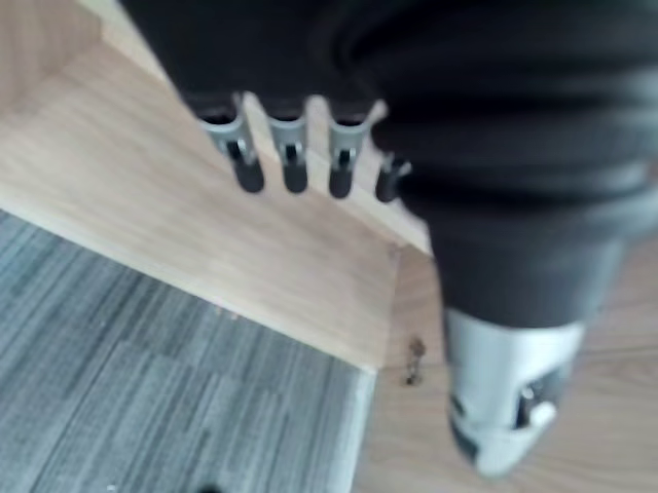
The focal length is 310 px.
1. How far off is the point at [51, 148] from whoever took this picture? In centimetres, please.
About 47.5 cm.
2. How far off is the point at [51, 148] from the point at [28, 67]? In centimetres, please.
About 11.1 cm.
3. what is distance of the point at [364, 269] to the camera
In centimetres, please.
About 80.6 cm.
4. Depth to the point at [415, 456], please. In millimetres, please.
About 600 mm.
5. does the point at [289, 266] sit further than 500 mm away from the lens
Yep.
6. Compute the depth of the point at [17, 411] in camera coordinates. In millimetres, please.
About 416 mm.
